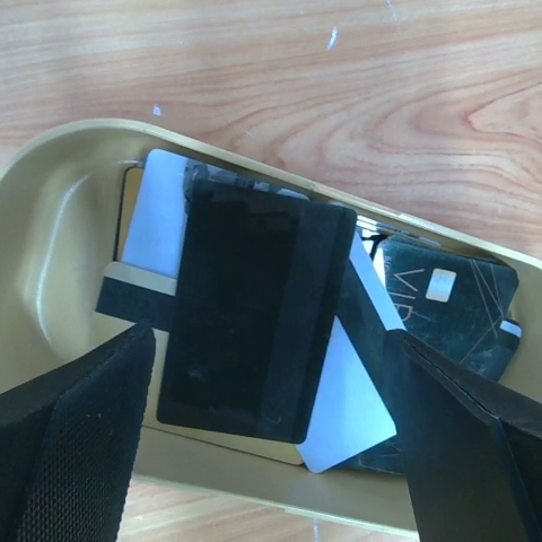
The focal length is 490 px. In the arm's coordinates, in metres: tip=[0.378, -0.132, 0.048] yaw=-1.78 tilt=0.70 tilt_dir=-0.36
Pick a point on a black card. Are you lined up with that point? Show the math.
Black card: at (268, 242)
Going straight down, the gripper lands at: (267, 331)
Error right in the picture ≈ -0.001 m
Error up in the picture ≈ 0.028 m
Picture right, in the arm's axes = (cos(yaw), sin(yaw)) = (cos(-1.78), sin(-1.78)) = (-0.208, -0.978)
Picture up, in the arm's axes = (-sin(yaw), cos(yaw)) = (0.978, -0.208)
Move = error right * picture right + error up * picture up = -0.001 * (-0.208, -0.978) + 0.028 * (0.978, -0.208) = (0.028, -0.005) m
Goal = tip + move = (0.378, -0.132) + (0.028, -0.005) = (0.406, -0.137) m
Distance to move = sqrt(0.028^2 + (-0.005)^2) = 0.028 m
Lined up (within 0.02 m)? 0.028 >= 0.02, so no
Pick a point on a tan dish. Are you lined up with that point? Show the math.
Tan dish: at (25, 326)
Going straight down, the gripper lands at: (267, 331)
Error right in the picture ≈ -0.082 m
Error up in the picture ≈ -0.004 m
Picture right, in the arm's axes = (cos(yaw), sin(yaw)) = (cos(-1.78), sin(-1.78)) = (-0.208, -0.978)
Picture up, in the arm's axes = (-sin(yaw), cos(yaw)) = (0.978, -0.208)
Move = error right * picture right + error up * picture up = -0.082 * (-0.208, -0.978) + (-0.004) * (0.978, -0.208) = (0.013, 0.081) m
Goal = tip + move = (0.378, -0.132) + (0.013, 0.081) = (0.391, -0.051) m
Distance to move = sqrt(0.013^2 + 0.081^2) = 0.082 m
Lined up (within 0.02 m)? 0.082 >= 0.02, so no
